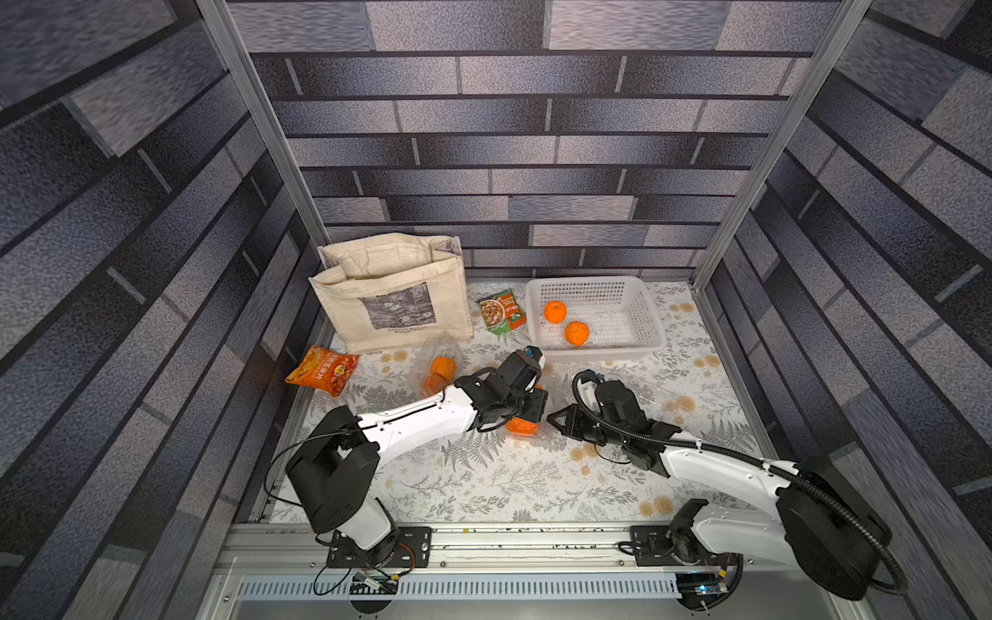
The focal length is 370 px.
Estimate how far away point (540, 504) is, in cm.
81.1
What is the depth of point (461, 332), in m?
1.087
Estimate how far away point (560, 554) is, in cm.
75.4
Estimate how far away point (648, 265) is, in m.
1.248
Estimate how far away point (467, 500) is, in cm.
81.5
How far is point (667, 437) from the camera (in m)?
0.622
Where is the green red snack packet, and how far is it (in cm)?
(501, 313), 113.9 cm
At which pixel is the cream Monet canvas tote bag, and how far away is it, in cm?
(393, 290), 87.5 cm
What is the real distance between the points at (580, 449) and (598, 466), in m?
0.054
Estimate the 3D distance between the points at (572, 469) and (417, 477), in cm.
35.5
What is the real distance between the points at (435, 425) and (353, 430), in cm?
10.9
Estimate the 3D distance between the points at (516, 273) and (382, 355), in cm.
50.7
